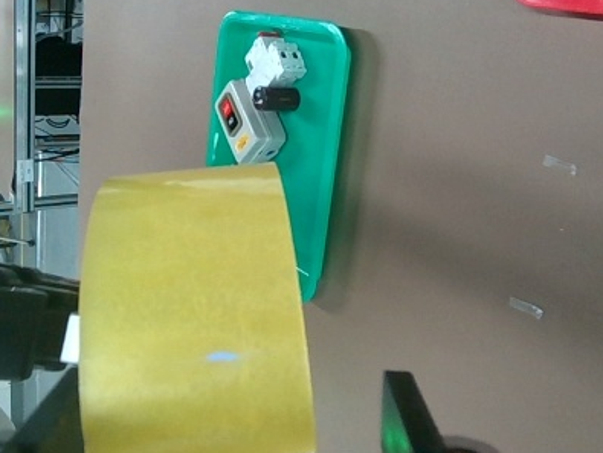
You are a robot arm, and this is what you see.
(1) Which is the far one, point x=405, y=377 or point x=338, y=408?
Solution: point x=338, y=408
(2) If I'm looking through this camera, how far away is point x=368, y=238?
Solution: 26.1 inches
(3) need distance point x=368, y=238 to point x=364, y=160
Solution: 3.4 inches
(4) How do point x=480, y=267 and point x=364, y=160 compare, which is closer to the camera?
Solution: point x=480, y=267
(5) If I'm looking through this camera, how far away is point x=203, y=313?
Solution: 5.2 inches
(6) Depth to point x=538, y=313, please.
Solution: 20.3 inches
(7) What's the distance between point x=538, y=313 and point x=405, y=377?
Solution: 16.0 inches
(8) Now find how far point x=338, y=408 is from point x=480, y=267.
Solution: 11.5 inches
